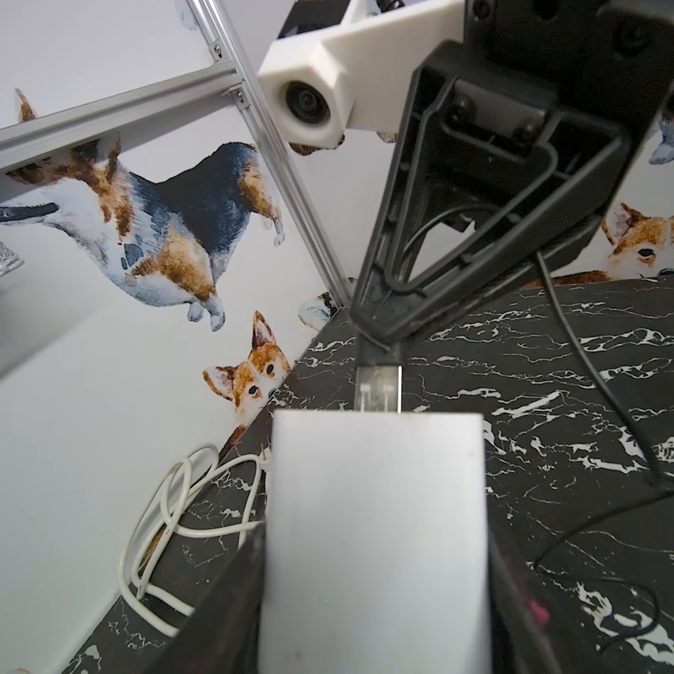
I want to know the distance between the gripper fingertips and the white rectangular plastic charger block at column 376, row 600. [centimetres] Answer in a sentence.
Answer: Distance from the claw tips to the white rectangular plastic charger block is estimated at 2.7 cm.
